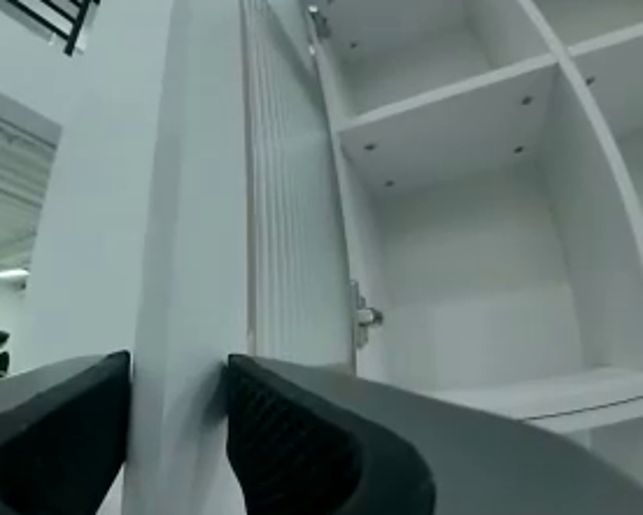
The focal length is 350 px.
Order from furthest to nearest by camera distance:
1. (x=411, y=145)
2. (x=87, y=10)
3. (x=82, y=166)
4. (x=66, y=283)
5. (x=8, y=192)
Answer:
(x=8, y=192), (x=87, y=10), (x=82, y=166), (x=66, y=283), (x=411, y=145)

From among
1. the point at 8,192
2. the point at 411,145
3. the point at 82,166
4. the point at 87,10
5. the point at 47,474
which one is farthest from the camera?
the point at 8,192

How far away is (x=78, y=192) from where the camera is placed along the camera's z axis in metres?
1.078

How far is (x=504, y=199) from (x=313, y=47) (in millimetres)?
361

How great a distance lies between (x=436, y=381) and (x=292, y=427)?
1.647ft

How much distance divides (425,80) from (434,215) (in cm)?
25.5

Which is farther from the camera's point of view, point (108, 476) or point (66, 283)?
point (66, 283)

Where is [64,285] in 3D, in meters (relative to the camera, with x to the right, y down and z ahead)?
(-0.835, 0.129, 0.970)

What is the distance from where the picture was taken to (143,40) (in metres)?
1.144

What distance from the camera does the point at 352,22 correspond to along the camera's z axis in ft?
1.931

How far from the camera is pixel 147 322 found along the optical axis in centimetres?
10.2

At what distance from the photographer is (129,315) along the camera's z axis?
2.677 ft

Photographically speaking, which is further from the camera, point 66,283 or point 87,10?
point 87,10

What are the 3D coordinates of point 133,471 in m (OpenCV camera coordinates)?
(-0.052, 0.070, 0.094)

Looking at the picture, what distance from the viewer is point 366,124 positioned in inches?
16.15

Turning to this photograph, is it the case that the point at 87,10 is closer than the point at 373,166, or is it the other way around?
the point at 373,166

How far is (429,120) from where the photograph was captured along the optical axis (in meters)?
0.415

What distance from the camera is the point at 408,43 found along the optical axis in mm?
651

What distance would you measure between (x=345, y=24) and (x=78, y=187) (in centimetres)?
110.6

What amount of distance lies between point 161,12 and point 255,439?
1597 mm

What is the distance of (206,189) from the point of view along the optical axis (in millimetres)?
120

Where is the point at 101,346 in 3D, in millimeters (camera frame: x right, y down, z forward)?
(-571, 267, 831)

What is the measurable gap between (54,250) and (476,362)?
130.3 centimetres
